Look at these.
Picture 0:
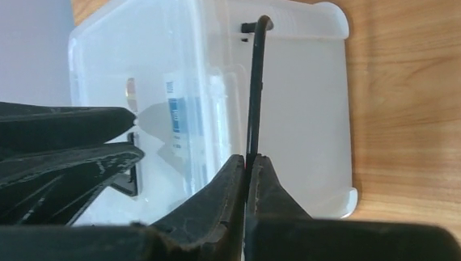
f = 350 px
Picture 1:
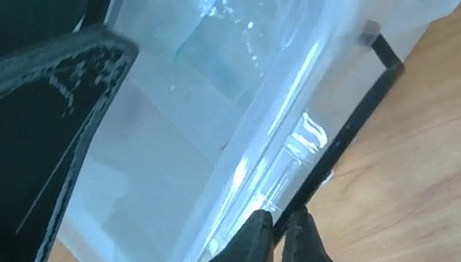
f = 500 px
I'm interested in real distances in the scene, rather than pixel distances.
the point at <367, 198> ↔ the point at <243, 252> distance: 18 centimetres
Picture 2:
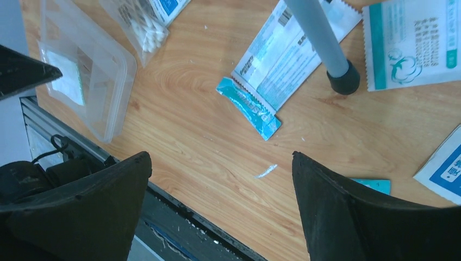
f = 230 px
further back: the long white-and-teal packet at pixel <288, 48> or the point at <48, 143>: The point at <48, 143>
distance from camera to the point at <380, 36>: 16 centimetres
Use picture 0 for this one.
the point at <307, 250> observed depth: 3 centimetres
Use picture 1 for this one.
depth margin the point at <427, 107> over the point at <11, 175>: 10 centimetres
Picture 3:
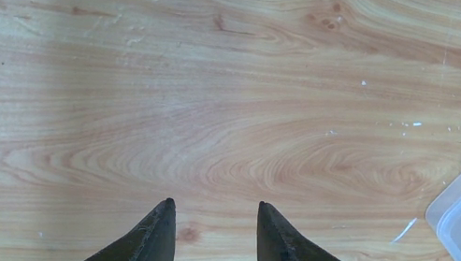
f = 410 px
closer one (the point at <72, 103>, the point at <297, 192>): The point at <72, 103>
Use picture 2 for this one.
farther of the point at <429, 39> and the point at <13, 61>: The point at <13, 61>
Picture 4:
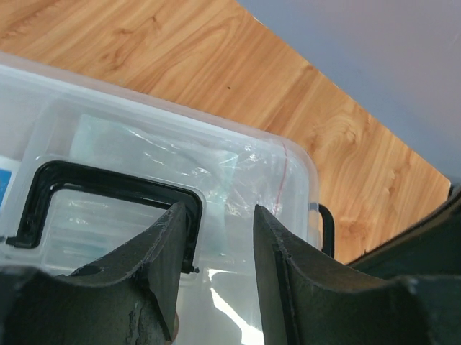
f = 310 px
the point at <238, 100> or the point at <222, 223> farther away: The point at <238, 100>
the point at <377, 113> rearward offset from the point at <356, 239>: 11 centimetres
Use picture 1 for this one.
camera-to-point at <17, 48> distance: 16 centimetres
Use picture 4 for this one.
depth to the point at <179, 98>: 32 centimetres
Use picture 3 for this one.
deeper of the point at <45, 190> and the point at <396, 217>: The point at <396, 217>
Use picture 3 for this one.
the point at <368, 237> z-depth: 35 centimetres
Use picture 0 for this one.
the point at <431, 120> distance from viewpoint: 19 centimetres
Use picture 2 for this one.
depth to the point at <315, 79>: 19 centimetres
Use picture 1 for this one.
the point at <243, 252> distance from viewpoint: 11 centimetres
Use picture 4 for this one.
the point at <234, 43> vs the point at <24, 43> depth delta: 9 centimetres
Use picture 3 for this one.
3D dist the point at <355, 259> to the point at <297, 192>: 11 centimetres
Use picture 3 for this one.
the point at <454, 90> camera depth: 32 centimetres
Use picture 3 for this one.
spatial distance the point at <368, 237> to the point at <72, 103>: 27 centimetres
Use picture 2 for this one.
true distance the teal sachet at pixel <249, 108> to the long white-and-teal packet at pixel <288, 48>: 6 centimetres
